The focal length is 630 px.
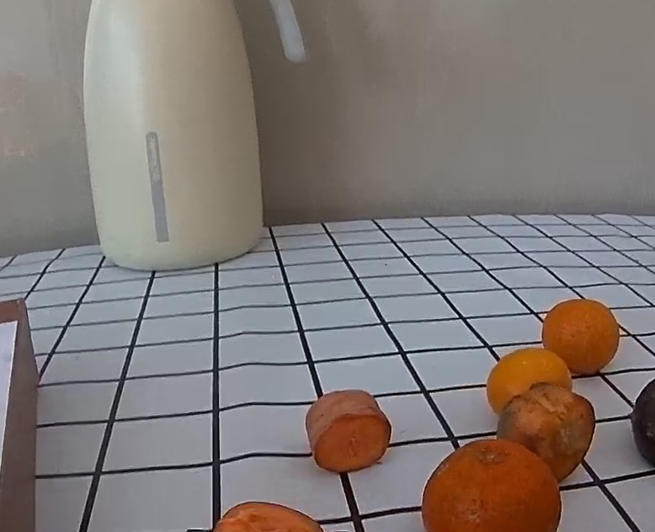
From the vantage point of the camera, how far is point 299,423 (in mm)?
256

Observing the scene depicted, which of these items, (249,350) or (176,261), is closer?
(249,350)

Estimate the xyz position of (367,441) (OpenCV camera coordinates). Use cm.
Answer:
(1.5, 6.1, 21.6)

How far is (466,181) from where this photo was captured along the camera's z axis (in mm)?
615

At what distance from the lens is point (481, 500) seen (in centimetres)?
16.1

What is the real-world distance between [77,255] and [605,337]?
0.419 metres

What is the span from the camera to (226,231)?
465mm

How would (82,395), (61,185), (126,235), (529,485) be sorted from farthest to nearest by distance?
(61,185) > (126,235) > (82,395) > (529,485)

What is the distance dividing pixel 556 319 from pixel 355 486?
140mm

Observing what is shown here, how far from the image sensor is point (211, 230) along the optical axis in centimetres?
45.7

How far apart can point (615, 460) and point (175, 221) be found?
1.085ft

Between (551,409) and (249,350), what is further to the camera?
(249,350)

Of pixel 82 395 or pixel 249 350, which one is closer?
pixel 82 395

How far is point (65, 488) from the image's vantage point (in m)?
0.212

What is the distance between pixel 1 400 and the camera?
27.2 centimetres

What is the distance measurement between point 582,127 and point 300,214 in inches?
12.23

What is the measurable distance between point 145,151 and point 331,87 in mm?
214

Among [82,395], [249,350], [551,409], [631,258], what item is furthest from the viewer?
[631,258]

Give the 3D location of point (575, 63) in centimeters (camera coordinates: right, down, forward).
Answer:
(25.6, -21.9, 59.8)

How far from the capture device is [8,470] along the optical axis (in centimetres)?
15.8

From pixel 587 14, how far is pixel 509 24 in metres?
0.094

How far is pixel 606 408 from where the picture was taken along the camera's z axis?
0.261m

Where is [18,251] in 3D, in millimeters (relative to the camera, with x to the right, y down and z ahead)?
(-300, -24, 568)
